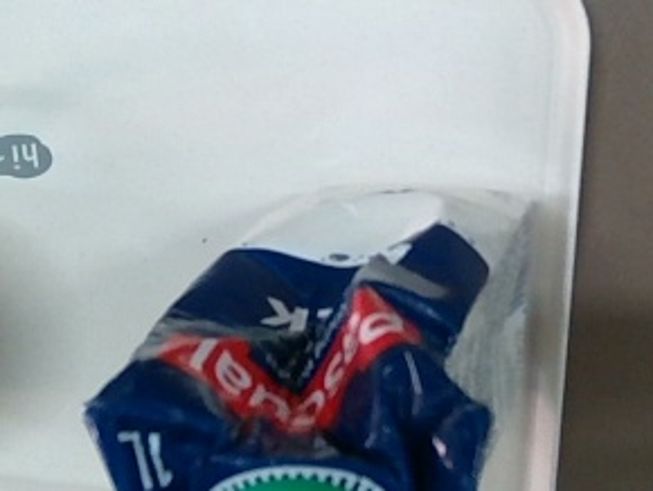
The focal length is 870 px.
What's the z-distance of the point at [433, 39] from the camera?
That's 29.3 cm.

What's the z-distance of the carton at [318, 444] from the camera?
That's 10.7 cm.

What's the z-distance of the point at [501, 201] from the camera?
That's 29.1 cm.

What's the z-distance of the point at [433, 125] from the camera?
That's 29.7 cm.

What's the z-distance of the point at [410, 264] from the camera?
That's 14.5 cm.

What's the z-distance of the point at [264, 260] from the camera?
That's 14.7 cm.

